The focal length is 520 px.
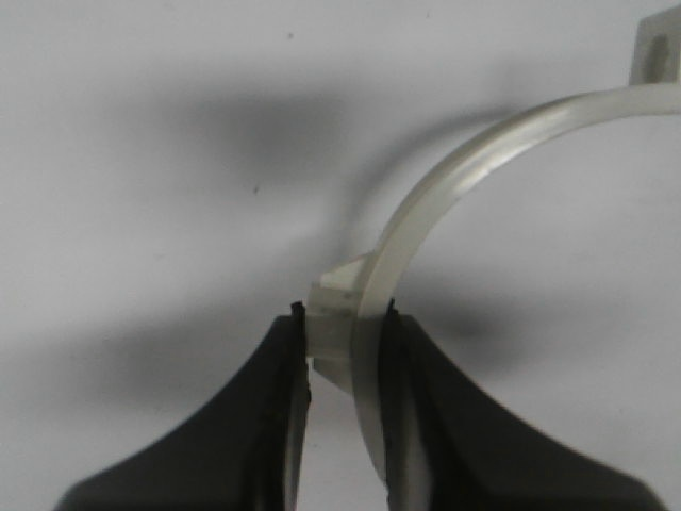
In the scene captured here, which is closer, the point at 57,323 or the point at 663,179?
the point at 57,323

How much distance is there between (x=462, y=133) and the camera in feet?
0.558

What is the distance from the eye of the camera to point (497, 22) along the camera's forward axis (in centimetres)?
16.9

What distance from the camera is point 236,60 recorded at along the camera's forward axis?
15.4 centimetres

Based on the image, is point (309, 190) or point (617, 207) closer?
point (309, 190)

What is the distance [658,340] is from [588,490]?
0.535 feet

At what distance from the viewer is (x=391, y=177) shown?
0.167 metres

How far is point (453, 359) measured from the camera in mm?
174

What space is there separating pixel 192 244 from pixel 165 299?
1.8 cm

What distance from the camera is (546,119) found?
123 mm

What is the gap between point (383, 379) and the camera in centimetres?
12.4

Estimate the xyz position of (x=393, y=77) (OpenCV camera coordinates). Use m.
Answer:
(0.016, -0.049, 0.164)

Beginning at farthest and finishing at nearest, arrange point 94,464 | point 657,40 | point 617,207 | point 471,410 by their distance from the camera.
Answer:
point 617,207, point 94,464, point 657,40, point 471,410

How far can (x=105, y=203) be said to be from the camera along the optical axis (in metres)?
0.150

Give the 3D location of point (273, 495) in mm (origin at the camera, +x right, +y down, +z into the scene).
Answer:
(-10, 39, 77)

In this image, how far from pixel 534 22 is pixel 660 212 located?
0.269 ft

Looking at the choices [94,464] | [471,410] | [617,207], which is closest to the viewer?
[471,410]

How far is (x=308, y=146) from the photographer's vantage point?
6.32 inches

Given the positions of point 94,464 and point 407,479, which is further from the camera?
point 94,464

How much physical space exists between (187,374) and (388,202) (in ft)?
0.268

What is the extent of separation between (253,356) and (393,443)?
0.035 metres

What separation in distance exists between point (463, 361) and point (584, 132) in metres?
0.088

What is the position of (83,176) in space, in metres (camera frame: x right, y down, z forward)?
(-0.072, -0.016, 0.148)
